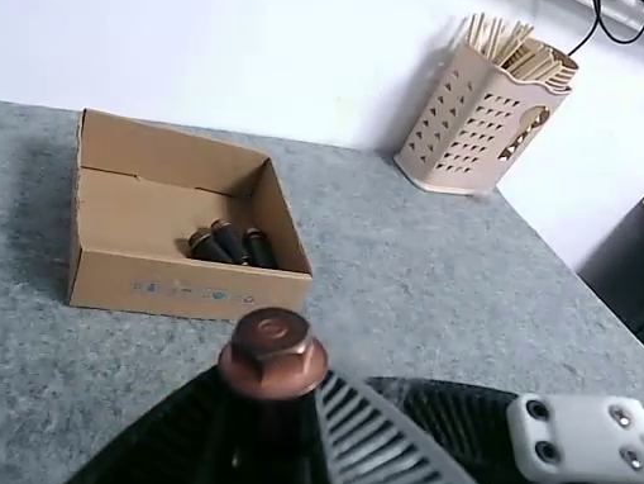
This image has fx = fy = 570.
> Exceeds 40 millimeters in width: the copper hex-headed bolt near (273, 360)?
no
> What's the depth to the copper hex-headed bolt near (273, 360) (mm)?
roughly 116 millimeters
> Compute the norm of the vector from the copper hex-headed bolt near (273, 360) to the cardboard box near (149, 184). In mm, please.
roughly 359 millimeters
